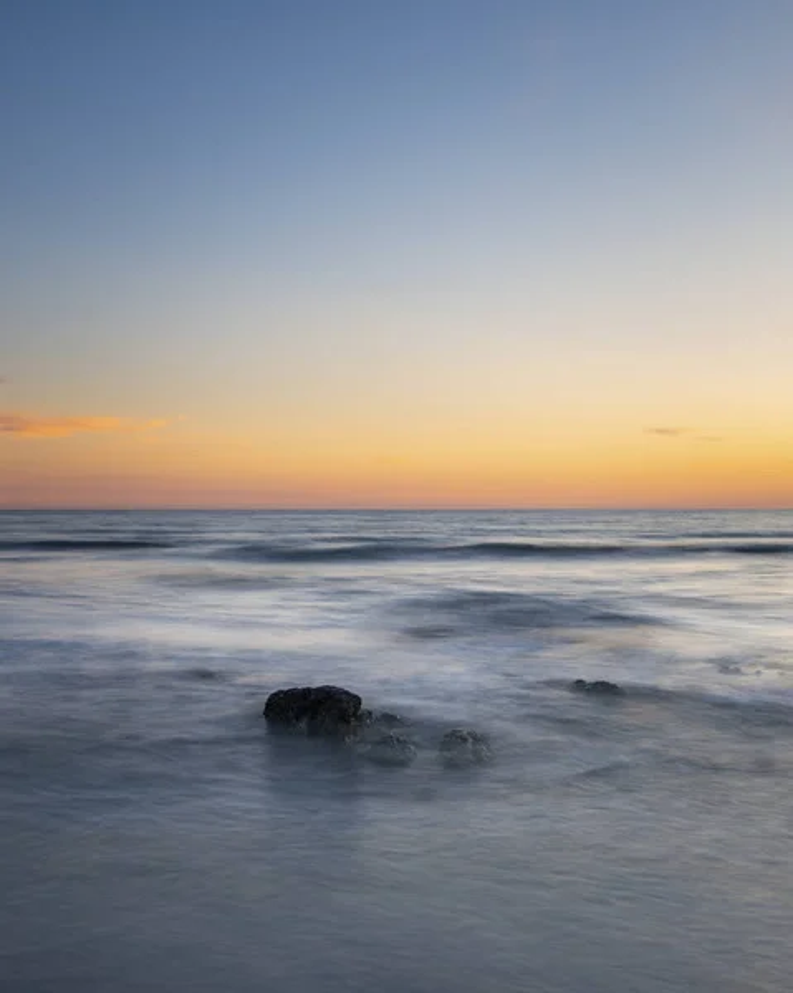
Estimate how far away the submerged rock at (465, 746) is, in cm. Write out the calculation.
Edges: (439, 749), (491, 749)
Physical size ≈ 38.1 cm
Size in the image = 491 - 439 = 52 px
Focal length ≈ 860 px
Depth = focal length × physical size / size in the image = 860 × 38.1 / 52 = 630.1 cm
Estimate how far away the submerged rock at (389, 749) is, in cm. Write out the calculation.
Edges: (363, 749), (415, 749)
Physical size ≈ 36.9 cm
Size in the image = 415 - 363 = 52 px
Depth = focal length × physical size / size in the image = 860 × 36.9 / 52 = 610.3 cm
